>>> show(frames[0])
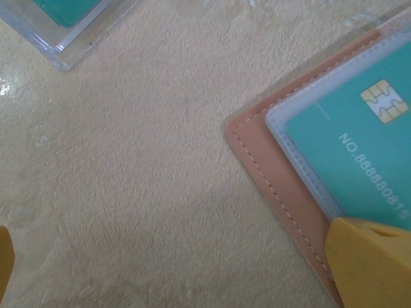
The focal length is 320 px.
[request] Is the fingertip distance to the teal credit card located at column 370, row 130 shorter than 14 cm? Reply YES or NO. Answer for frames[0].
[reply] YES.
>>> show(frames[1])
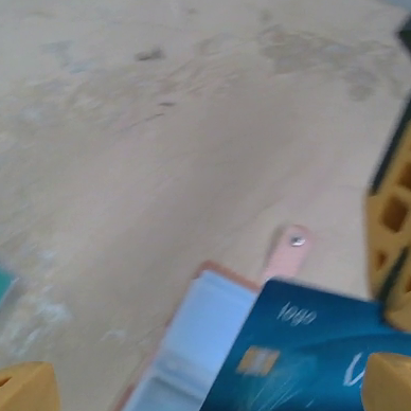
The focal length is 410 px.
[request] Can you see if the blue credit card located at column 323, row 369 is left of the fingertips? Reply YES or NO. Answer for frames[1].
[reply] NO.
